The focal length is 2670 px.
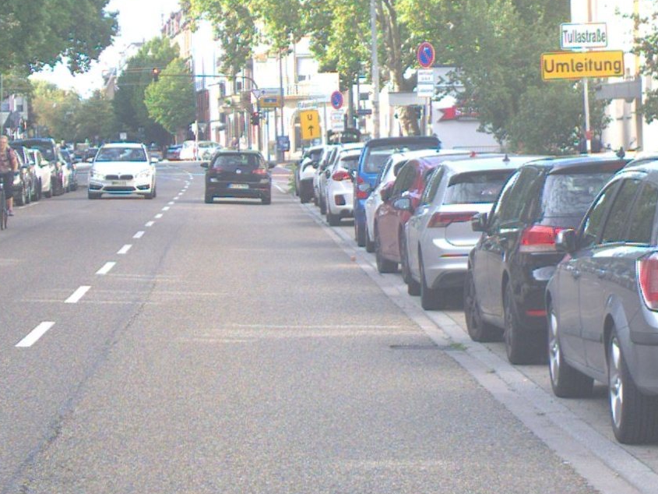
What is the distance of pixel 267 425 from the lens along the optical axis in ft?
49.8

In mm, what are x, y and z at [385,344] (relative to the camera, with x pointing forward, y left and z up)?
(21828, -464, -787)

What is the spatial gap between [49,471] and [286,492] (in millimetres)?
1333

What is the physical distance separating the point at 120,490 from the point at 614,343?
3.63 metres

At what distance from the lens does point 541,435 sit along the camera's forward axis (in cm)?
1478

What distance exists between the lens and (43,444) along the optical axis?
1391cm

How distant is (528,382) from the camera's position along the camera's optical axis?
1803 cm

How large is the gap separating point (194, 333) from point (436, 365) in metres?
3.56

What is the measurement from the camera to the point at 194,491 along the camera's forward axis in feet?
39.6

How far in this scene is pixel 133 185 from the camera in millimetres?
73566

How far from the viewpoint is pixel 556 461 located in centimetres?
1336

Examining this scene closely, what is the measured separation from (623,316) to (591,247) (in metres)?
2.67

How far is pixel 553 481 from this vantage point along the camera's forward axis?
12.6 m

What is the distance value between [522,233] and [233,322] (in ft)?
13.9

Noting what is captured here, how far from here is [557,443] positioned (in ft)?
47.0

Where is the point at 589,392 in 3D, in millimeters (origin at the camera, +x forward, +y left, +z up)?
(16379, -1585, -878)

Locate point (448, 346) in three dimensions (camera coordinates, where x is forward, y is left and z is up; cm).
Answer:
(2164, -96, -79)
